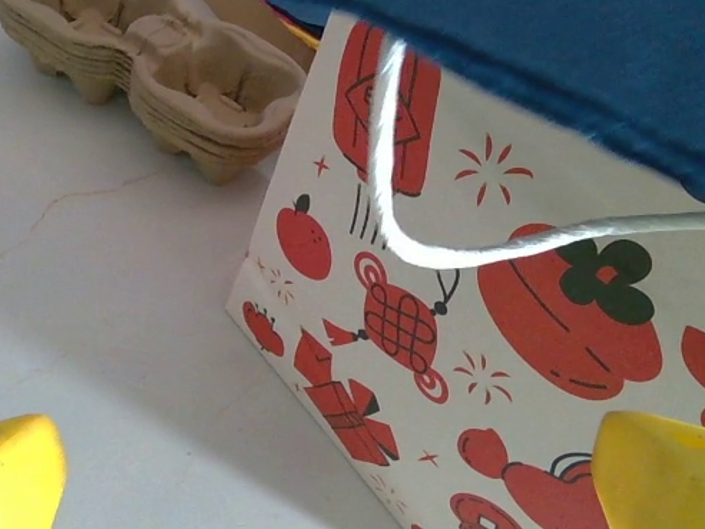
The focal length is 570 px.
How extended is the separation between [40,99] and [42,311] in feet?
0.56

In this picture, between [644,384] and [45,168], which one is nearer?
[644,384]

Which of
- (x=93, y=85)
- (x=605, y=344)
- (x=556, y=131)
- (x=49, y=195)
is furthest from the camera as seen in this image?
(x=93, y=85)

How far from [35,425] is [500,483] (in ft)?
0.60

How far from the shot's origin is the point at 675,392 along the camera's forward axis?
15.9 cm

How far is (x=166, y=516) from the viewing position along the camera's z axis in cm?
26.6

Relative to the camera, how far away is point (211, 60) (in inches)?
15.26

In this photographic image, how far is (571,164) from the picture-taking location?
14.8cm

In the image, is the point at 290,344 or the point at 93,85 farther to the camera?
the point at 93,85

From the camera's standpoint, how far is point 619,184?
14.2cm

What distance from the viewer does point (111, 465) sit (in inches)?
10.55

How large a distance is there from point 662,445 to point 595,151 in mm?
83

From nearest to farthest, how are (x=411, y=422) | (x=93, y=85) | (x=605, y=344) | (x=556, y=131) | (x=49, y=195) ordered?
1. (x=556, y=131)
2. (x=605, y=344)
3. (x=411, y=422)
4. (x=49, y=195)
5. (x=93, y=85)

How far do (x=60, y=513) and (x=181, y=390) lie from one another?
0.08m

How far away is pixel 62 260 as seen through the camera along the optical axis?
12.44 inches

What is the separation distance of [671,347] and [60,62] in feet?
1.19

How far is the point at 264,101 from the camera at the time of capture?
398 millimetres

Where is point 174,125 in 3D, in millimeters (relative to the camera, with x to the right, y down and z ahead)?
(-110, -85, 335)

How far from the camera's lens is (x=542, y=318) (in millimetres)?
177

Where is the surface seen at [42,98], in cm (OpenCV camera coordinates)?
(-21.9, -11.7, 37.7)

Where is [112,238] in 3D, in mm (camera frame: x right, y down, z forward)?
(-147, -16, 336)

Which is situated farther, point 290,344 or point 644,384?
point 290,344
